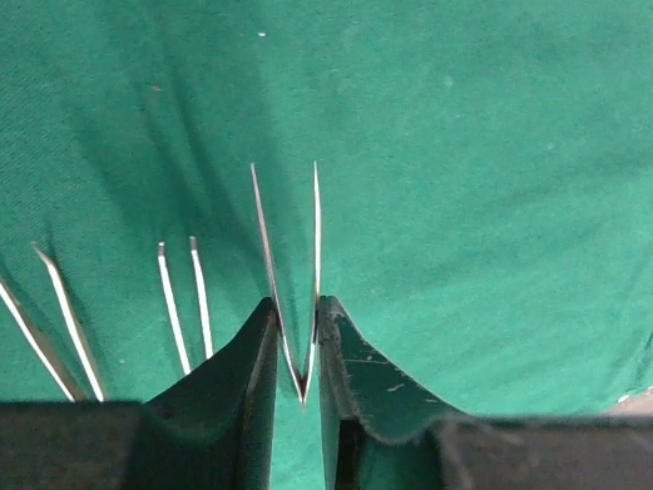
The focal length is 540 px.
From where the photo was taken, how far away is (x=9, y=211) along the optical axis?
0.119 m

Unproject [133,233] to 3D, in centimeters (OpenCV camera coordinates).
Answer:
(-4.9, -0.3, 13.5)

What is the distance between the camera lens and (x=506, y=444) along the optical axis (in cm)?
3.3

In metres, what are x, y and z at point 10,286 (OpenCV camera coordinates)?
(-0.079, 0.010, 0.131)

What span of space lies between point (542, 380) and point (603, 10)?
18.0 centimetres

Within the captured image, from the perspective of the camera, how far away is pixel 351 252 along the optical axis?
0.552 feet

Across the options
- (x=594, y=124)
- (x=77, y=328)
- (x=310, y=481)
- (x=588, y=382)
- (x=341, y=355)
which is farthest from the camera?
(x=588, y=382)

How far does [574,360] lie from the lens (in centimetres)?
27.0

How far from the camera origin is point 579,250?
213 millimetres

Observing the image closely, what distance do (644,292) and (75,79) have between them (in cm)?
25.1

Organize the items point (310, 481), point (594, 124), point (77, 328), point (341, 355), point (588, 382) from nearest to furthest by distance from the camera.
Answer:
point (341, 355), point (77, 328), point (594, 124), point (310, 481), point (588, 382)

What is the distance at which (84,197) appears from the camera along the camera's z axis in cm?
12.4

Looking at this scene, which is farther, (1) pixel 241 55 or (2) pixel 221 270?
(2) pixel 221 270

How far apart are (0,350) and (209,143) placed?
81mm

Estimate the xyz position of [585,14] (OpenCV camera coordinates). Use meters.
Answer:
(0.069, -0.062, 0.147)

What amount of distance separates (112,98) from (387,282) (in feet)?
0.348

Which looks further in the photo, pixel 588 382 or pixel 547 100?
pixel 588 382

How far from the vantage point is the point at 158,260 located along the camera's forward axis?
0.142 metres

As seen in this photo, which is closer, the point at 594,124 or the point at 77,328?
the point at 77,328

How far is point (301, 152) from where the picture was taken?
0.458ft

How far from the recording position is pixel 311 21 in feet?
0.394

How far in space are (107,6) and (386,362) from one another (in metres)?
0.086

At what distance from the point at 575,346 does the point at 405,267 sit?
129 millimetres
